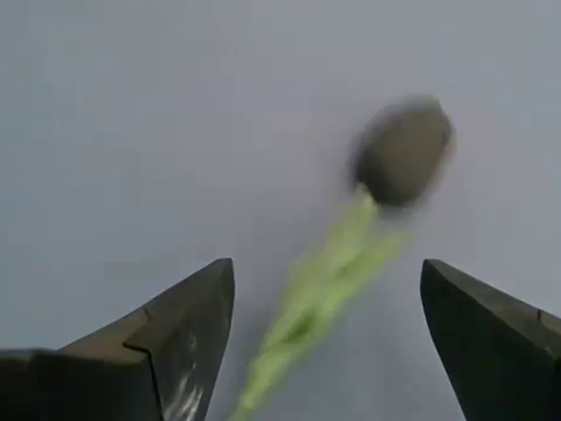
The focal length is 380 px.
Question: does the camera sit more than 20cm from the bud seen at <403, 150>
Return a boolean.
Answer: False

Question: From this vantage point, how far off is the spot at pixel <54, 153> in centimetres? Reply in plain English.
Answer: 20.0cm, roughly.

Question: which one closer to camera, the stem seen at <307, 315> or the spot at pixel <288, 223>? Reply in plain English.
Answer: The closer one is the stem seen at <307, 315>.

